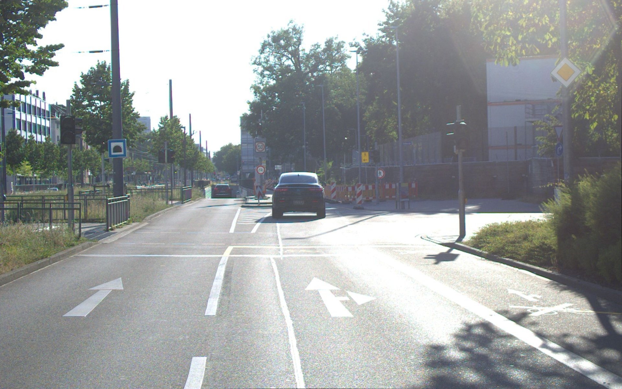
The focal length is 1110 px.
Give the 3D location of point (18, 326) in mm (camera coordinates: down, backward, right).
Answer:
(1394, -11426, -2991)

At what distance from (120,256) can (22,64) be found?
4.23 m

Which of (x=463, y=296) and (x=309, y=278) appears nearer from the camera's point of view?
(x=463, y=296)

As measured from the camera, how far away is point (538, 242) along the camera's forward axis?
20.4 metres

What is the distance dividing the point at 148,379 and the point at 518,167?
187 ft

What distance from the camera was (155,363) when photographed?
919cm

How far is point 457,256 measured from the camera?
2228 centimetres

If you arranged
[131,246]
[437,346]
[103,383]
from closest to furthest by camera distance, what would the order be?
[103,383] < [437,346] < [131,246]

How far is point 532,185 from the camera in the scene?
63730 mm

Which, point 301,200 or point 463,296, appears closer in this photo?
point 463,296

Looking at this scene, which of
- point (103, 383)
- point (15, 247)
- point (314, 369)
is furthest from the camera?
point (15, 247)

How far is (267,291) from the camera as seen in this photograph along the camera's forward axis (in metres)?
15.2

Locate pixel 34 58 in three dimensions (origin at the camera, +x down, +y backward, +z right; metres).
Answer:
(-2.35, -19.81, -4.90)

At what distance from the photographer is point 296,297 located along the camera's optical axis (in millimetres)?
14559

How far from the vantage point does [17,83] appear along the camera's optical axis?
19.7m

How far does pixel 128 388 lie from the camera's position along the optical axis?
26.9ft

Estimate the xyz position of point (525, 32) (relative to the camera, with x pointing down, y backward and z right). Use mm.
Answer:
(-3295, -23360, 4562)

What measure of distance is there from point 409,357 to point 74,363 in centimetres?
285

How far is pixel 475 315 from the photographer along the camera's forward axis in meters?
12.8

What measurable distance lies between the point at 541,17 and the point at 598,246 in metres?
8.33

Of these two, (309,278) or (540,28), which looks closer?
(309,278)

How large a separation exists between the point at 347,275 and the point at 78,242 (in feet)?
26.9

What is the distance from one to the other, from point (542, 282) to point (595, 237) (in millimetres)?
1211
